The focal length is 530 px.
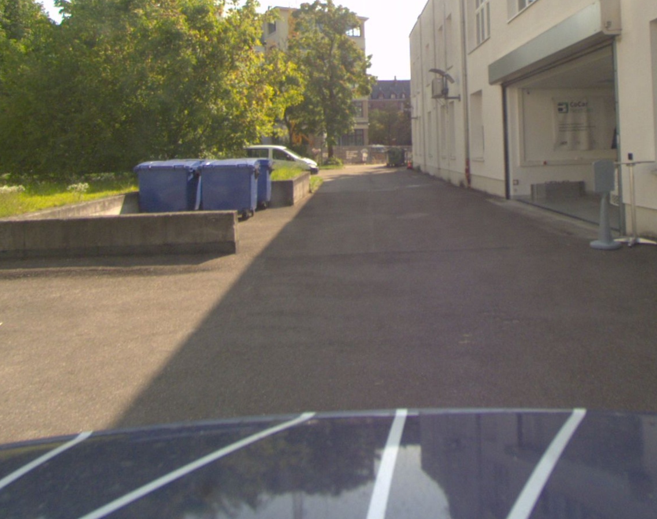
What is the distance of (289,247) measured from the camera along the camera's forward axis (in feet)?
30.5

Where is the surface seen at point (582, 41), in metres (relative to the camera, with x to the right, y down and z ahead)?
(4.15, -3.48, 7.58)

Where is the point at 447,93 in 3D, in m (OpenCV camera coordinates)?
(4.38, -5.92, 17.97)

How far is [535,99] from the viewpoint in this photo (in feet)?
43.5

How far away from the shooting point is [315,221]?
12547 millimetres

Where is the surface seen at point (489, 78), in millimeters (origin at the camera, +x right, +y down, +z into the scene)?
(4794, -5248, 14316)

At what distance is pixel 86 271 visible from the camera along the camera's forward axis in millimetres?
7565

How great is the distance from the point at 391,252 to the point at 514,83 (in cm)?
783

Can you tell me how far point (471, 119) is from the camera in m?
17.4

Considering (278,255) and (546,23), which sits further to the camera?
(546,23)

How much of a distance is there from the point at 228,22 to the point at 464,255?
12.0 metres

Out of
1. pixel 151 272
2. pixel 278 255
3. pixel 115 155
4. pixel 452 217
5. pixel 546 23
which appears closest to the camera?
pixel 151 272

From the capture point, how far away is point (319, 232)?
1083cm

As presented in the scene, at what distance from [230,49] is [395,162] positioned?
2123 centimetres

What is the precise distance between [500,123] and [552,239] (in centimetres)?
597

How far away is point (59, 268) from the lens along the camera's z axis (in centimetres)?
763

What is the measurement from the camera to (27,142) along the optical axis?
1525 centimetres

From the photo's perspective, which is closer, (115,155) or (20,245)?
(20,245)

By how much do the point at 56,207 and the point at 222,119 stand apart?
662 centimetres

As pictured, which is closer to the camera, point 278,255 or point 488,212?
point 278,255

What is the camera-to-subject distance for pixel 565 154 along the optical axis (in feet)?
44.4

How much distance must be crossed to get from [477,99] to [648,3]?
11.2 meters

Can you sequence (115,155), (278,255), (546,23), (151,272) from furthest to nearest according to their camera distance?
(115,155), (546,23), (278,255), (151,272)
